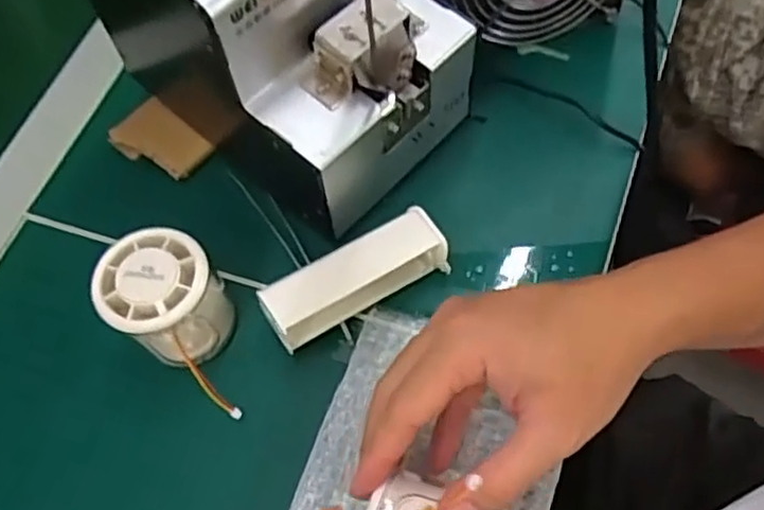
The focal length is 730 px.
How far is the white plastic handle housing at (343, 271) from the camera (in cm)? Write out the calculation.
Endpoints: (271, 328), (443, 234)
Physical size ≈ 10.8 cm
Apparent size = √((443 - 271)² + (328 - 234)²) = 196 px
Depth = focal length × physical size / apparent size = 730 × 10.8 / 196 = 40.2 cm
